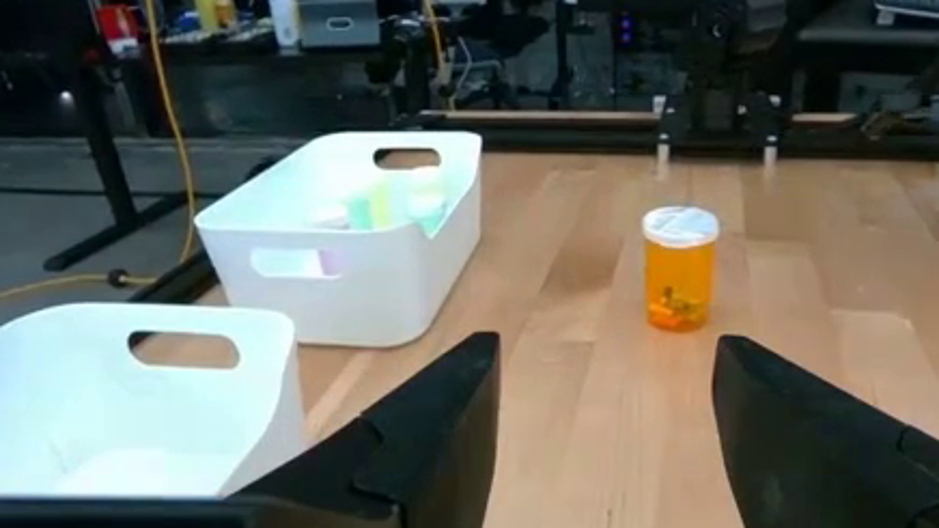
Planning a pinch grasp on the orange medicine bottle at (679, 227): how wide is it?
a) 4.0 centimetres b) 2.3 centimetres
a
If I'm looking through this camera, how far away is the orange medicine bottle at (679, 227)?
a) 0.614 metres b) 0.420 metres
b
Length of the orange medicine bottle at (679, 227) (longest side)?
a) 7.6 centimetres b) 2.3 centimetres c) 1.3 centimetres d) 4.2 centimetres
a
